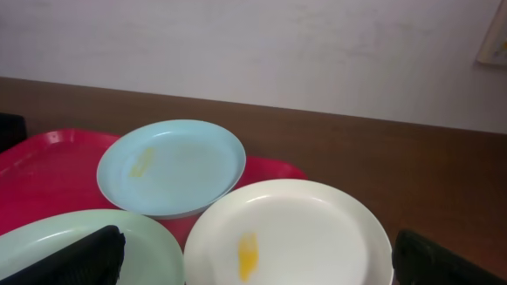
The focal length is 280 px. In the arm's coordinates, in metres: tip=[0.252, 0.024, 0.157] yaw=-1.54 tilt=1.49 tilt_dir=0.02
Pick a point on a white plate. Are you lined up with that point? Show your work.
White plate: at (287, 239)
Going straight down, the gripper lands: below the picture
Offset right in the picture: about 0.040 m
Offset up in the picture: about 0.134 m
Picture right, in the arm's axes = (cos(yaw), sin(yaw)) = (cos(-1.54), sin(-1.54)) = (0.031, -1.000)
Picture up, in the arm's axes = (-sin(yaw), cos(yaw)) = (1.000, 0.031)
Move = offset right * picture right + offset up * picture up = 0.040 * (0.031, -1.000) + 0.134 * (1.000, 0.031) = (0.135, -0.036) m
Target = tip + move = (0.252, 0.024) + (0.135, -0.036) = (0.387, -0.012) m
Distance to move = sqrt(0.135^2 + (-0.036)^2) = 0.140 m
Lined up (within 0.02 m)? 0.140 >= 0.02, so no
